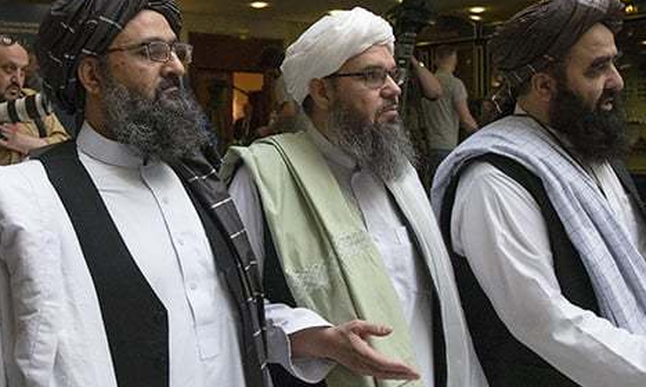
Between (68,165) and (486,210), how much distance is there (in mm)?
897

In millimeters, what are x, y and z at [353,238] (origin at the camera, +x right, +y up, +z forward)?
(61, -91, 2193)

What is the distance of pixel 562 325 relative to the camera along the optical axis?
6.91ft

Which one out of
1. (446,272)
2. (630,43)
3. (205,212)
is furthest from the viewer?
(630,43)

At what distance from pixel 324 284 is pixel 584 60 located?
2.59 ft

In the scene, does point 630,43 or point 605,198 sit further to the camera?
point 630,43

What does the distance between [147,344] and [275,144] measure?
30.9 inches

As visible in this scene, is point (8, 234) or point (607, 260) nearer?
point (8, 234)

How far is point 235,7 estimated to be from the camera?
14.5 m

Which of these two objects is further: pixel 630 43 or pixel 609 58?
pixel 630 43

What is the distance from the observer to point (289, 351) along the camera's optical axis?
199cm

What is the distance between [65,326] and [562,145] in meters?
1.29

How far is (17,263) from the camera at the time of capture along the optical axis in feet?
5.00

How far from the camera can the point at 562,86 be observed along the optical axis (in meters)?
2.42

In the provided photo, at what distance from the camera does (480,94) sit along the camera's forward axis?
16.3 meters

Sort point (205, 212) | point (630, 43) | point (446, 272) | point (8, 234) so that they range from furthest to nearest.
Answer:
point (630, 43)
point (446, 272)
point (205, 212)
point (8, 234)

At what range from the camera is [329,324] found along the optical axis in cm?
205

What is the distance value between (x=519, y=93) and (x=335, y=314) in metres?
0.76

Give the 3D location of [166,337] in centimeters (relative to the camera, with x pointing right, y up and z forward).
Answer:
(-24, -22, 167)

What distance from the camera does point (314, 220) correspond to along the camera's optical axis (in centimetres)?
220

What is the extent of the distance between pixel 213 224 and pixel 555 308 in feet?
2.31

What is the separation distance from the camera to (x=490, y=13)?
15.7 m

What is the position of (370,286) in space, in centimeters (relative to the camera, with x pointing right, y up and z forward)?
(9, -18, 213)
